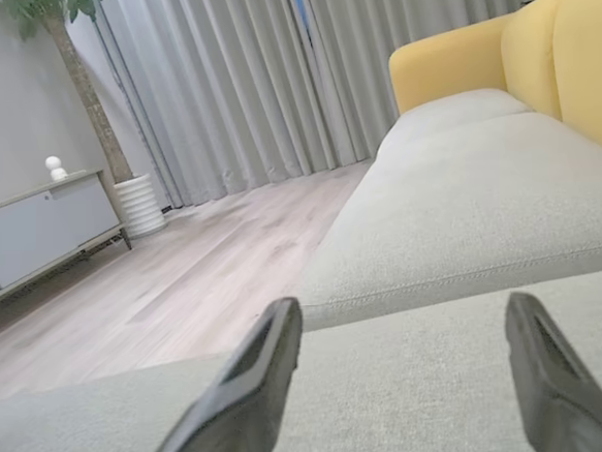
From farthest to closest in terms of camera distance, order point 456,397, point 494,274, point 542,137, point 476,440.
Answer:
1. point 542,137
2. point 494,274
3. point 456,397
4. point 476,440

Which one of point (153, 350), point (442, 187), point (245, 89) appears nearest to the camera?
point (442, 187)

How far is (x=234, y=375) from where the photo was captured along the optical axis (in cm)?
8.9

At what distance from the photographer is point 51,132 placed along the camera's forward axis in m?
3.357

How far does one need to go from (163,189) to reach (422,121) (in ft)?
9.012

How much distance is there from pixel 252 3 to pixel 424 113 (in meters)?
1.970

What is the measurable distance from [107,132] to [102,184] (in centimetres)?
48.2

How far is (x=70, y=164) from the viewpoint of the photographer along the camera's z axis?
343.7cm

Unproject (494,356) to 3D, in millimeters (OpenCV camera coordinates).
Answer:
(129, 88, 322)

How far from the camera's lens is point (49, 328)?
2.174m

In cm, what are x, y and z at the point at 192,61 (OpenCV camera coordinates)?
(-73.5, -114.3, 388.3)

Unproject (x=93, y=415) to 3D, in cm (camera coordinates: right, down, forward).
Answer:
(-17.5, 16.2, 46.0)

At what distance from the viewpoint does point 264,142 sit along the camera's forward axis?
392.5 cm

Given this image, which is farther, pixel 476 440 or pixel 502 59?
pixel 502 59

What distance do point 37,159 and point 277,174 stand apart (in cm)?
150.2

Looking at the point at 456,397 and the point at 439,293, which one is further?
the point at 439,293

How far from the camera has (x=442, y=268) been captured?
60.3 cm

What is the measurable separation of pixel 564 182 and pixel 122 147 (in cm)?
350.0

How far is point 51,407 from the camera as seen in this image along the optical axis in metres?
0.518

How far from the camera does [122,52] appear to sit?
3985mm

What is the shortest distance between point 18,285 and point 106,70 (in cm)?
206.3

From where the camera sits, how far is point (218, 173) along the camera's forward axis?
13.434ft

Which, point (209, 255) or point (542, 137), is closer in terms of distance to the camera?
point (542, 137)
